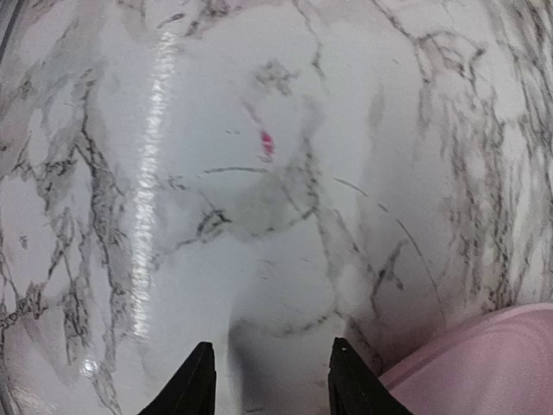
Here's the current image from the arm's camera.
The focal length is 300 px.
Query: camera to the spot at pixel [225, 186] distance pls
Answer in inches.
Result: ~4.3 inches
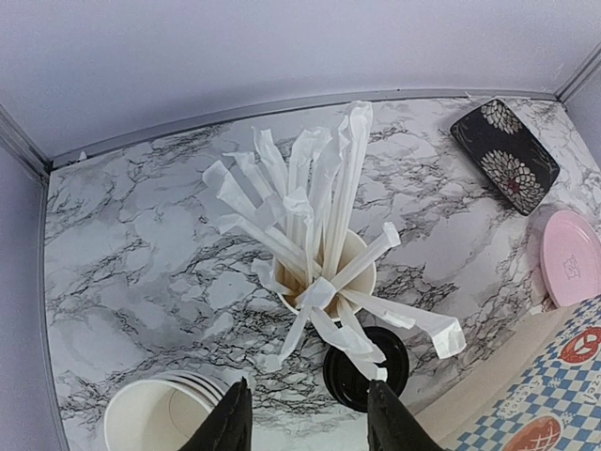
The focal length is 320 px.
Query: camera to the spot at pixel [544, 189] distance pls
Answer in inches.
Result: ~17.4 inches
